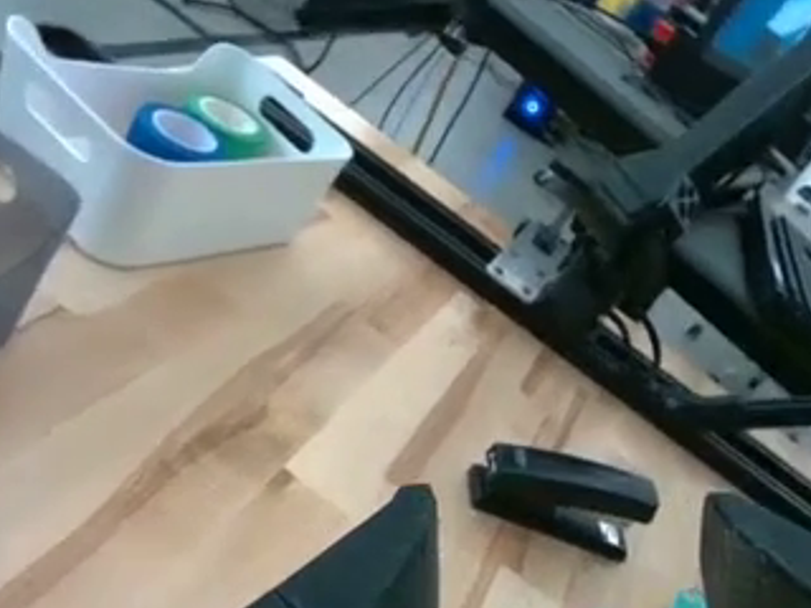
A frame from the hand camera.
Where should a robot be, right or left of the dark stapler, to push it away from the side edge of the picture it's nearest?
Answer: right
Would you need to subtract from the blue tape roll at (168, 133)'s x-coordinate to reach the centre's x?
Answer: no
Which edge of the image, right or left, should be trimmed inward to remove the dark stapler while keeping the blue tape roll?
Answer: right
